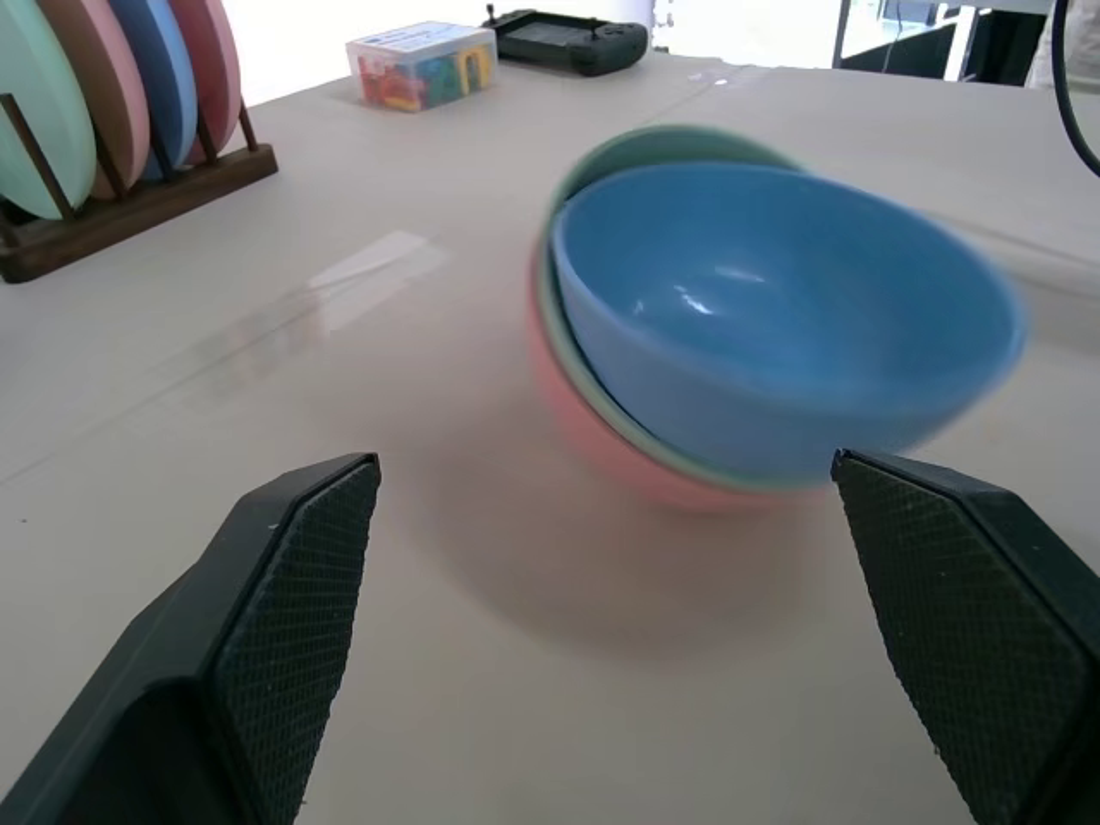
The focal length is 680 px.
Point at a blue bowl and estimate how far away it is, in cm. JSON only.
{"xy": [774, 317], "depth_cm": 26.2}
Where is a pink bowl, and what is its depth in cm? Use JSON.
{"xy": [631, 468], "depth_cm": 20.6}
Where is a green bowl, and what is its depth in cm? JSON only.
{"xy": [655, 145], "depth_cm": 25.7}
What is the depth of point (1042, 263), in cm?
37.4
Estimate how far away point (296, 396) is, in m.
0.322
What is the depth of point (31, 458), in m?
0.302
